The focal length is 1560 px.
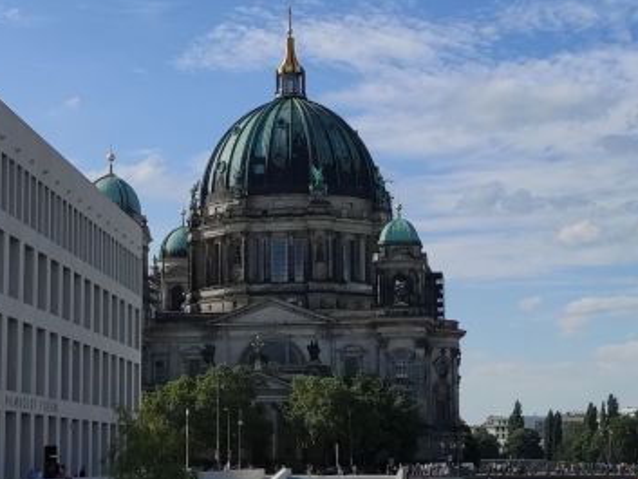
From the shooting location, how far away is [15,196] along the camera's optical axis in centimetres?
6060

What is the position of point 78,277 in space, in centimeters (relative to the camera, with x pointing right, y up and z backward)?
(-1140, -181, -7364)

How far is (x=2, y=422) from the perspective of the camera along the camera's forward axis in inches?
2324

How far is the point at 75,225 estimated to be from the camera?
72.1m

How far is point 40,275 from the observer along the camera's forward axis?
65.6 meters

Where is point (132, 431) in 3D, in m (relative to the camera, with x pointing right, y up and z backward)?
(-7.18, -7.39, -60.12)

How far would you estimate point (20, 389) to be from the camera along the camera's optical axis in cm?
6176

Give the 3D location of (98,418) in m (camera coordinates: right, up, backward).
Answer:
(-11.02, -8.95, -77.79)

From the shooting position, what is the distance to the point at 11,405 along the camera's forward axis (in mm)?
59577

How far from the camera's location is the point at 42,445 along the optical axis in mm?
65382

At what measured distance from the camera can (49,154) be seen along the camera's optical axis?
66043mm

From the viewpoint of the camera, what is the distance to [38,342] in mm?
65329
